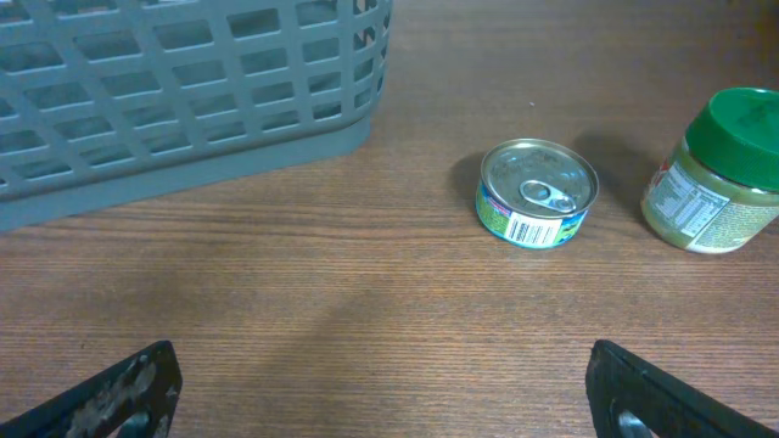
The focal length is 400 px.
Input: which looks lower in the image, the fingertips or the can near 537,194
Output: The fingertips are lower in the image.
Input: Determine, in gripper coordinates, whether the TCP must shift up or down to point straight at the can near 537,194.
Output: The gripper should go down.
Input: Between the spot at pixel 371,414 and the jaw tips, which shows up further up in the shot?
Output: In the shot, the jaw tips appear further up.
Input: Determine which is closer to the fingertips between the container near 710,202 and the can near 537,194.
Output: It's the can that's closer.
